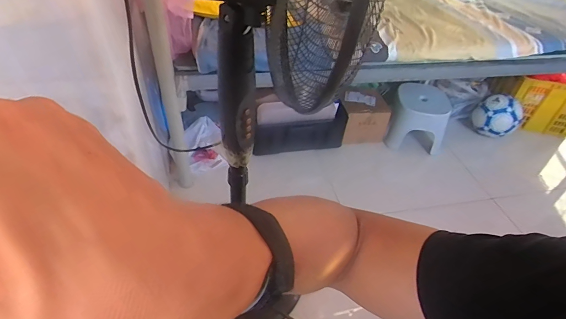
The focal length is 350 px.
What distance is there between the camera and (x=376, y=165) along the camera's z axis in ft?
5.159

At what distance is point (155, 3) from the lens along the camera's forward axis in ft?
2.804

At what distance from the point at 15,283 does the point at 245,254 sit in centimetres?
9.5

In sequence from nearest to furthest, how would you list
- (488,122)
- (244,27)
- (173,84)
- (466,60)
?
(244,27) < (173,84) < (466,60) < (488,122)

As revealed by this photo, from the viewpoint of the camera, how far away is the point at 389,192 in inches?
62.95

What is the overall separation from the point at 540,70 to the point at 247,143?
134.4 centimetres

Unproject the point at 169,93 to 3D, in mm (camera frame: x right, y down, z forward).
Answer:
(-334, -194, 1022)

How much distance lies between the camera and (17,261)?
92mm

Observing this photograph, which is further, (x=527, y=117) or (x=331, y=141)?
(x=527, y=117)

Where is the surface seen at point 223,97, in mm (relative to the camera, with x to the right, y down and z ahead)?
(-107, -112, 627)

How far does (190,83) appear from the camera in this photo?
3.293ft

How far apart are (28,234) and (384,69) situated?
3.700ft

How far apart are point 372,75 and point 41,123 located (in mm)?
1126

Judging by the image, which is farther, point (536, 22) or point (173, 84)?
point (536, 22)

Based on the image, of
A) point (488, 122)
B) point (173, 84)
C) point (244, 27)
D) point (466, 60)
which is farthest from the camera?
point (488, 122)

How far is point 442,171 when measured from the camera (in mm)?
1500

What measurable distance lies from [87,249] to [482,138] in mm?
1791

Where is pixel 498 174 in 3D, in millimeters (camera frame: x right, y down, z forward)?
(881, 62, 1419)

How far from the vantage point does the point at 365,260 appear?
30.4cm

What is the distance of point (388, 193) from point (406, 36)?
0.737 meters

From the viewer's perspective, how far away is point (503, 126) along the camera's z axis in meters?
1.530

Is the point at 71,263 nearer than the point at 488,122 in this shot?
Yes

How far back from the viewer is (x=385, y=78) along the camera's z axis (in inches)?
44.71
